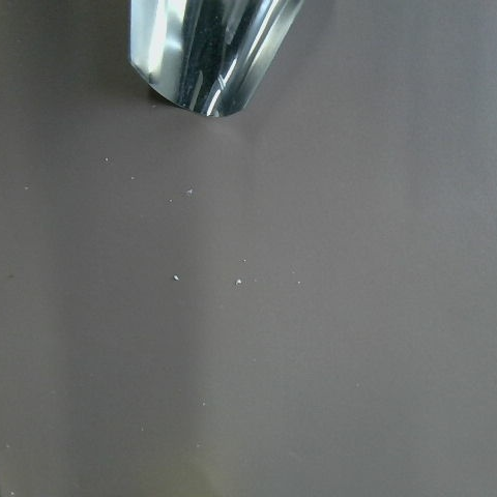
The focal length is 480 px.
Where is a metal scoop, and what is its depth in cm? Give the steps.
Location: (210, 53)
Opposite edges: (129, 58), (273, 58)
Size in pixels = 273 - 129 = 144 px
Real size ≈ 8.0 cm
Distance = focal length * real size / size in pixels = 480 * 8.0 / 144 = 26.7 cm
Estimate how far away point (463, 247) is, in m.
0.295
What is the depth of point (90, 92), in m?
0.284
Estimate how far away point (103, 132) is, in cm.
28.8
